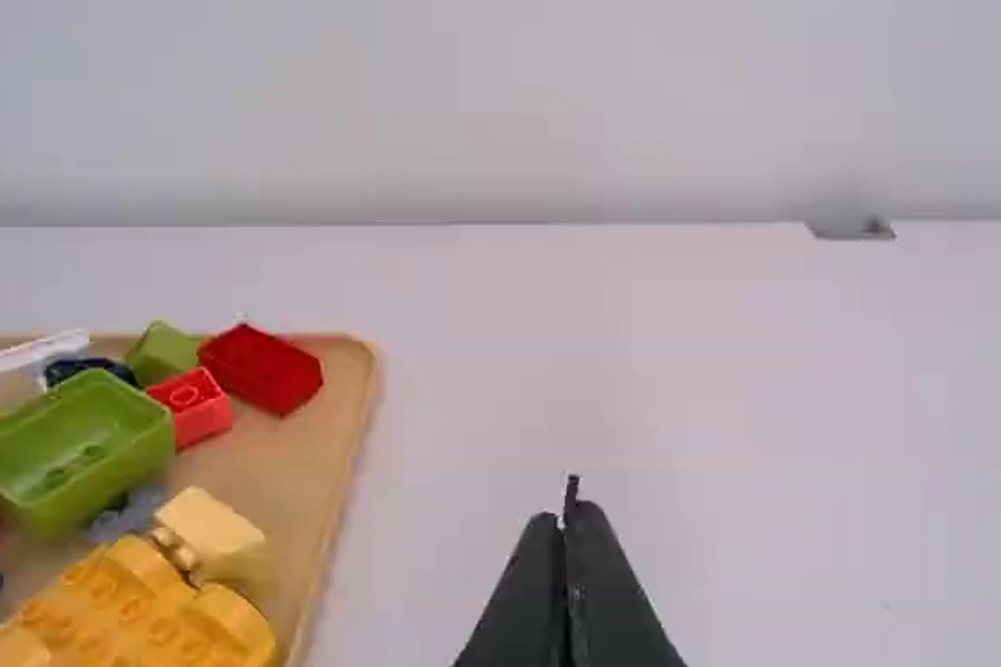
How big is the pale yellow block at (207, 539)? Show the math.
Real size ≈ 5.2 cm
Edges: (161, 508), (265, 577)
Apparent size = √((265 - 161)² + (577 - 508)²) = 125 px
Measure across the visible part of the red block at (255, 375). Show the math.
Real size ≈ 3.9 cm
Edges: (243, 399), (275, 337)
Apparent size = √((275 - 243)² + (399 - 337)²) = 70 px
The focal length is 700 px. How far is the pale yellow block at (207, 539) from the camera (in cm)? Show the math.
Depth = focal length · real size / apparent size = 700 · 5.2 / 125 = 29.1 cm
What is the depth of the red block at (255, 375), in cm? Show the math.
Depth = focal length · real size / apparent size = 700 · 3.9 / 70 = 39.0 cm
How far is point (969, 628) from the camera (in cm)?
28.1
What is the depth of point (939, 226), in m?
0.573
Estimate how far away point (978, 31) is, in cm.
52.9
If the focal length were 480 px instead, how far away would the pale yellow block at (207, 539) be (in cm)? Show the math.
Depth = focal length · real size / apparent size = 480 · 5.2 / 125 = 20.0 cm
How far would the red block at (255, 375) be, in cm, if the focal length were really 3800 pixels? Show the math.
Depth = focal length · real size / apparent size = 3800 · 3.9 / 70 = 211.7 cm
